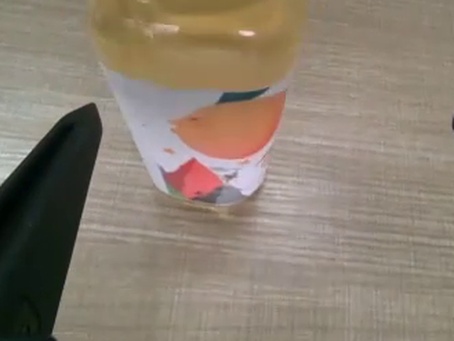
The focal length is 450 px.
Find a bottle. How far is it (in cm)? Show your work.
Position in the image: (200, 44)
Edge pixels: (97, 49), (295, 49)
Span in pixels = 295 - 97 = 198 px
Physical span: about 5.7 cm
Distance from the camera = focal length * physical span / span in pixels = 450 * 5.7 / 198 = 13.0 cm
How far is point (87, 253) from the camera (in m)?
0.240
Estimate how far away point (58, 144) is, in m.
0.104
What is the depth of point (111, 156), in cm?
26.4
